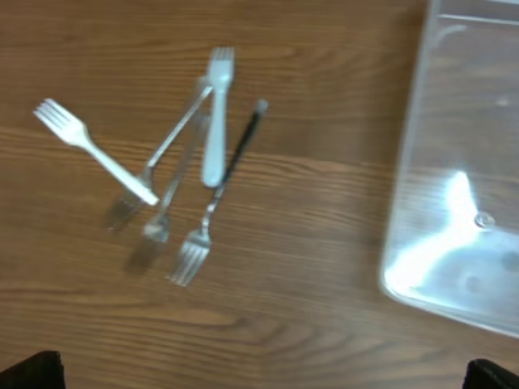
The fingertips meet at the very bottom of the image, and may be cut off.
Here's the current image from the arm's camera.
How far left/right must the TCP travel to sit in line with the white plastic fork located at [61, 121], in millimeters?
226 left
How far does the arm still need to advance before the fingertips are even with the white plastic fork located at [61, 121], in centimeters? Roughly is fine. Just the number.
38
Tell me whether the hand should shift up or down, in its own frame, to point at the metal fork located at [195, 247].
down
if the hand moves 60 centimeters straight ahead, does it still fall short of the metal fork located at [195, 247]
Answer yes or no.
No.
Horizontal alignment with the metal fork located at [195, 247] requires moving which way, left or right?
left
